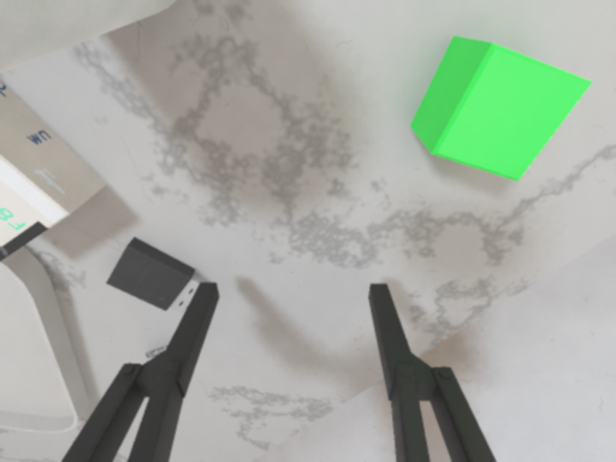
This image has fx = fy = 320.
[request] Compute the depth of point (111, 46) in camera coordinates.
A: 12.8 cm
B: 8.0 cm
[reply] A: 12.8 cm
[request] Compute the depth of the plug near (154, 277) in camera coordinates.
A: 18.6 cm
B: 30.8 cm
C: 50.9 cm
[reply] A: 18.6 cm
[request] Compute the depth of point (396, 290) in camera coordinates.
A: 19.9 cm
B: 35.3 cm
[reply] A: 19.9 cm
[request] Compute the depth of point (490, 272) in camera coordinates.
A: 35.9 cm
B: 68.1 cm
C: 18.9 cm
[reply] C: 18.9 cm
[request] Compute the depth of point (302, 72) in camera coordinates.
A: 13.1 cm
B: 24.4 cm
[reply] A: 13.1 cm
[request] Compute the depth of the cube near (493, 107) in camera coordinates.
A: 44.8 cm
B: 21.5 cm
C: 10.3 cm
D: 93.2 cm
[reply] C: 10.3 cm
